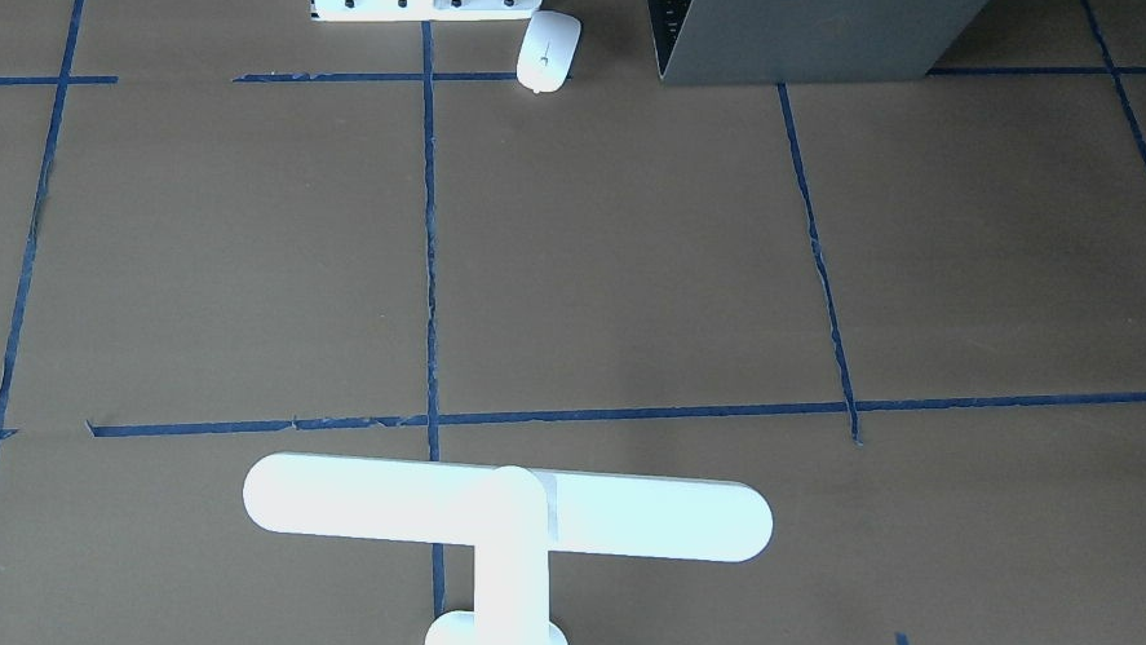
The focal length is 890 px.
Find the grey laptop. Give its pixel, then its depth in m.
(733, 9), 0.877 m
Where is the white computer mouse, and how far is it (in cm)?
(548, 47), 99.2 cm
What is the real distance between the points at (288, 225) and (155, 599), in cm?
37.6
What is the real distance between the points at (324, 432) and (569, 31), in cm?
52.6
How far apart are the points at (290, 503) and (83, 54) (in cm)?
74.2
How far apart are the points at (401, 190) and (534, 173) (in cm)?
14.4
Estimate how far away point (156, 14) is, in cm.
101.4
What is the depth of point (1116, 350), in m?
0.89
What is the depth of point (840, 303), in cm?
90.7
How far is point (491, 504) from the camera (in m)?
0.46
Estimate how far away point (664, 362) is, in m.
0.87
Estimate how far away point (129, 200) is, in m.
0.92
